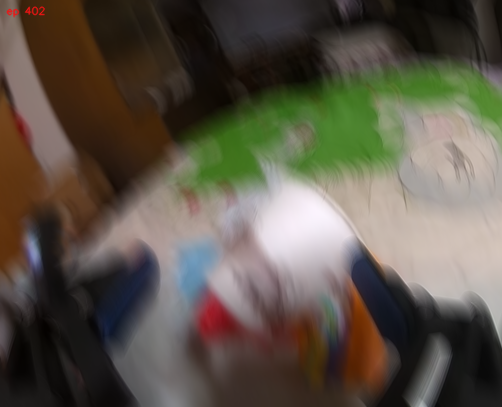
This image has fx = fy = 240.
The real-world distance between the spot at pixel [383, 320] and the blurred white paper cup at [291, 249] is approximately 6.6 centimeters.
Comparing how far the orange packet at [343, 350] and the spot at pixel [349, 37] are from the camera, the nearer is the orange packet at [343, 350].
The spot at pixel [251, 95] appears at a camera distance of 167.8 centimeters.
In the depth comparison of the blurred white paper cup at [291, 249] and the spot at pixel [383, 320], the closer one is the spot at pixel [383, 320].
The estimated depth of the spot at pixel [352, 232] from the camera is 13.0 centimeters.
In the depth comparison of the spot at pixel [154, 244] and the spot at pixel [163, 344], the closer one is the spot at pixel [163, 344].
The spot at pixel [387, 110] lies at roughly 35.0 centimeters from the camera.
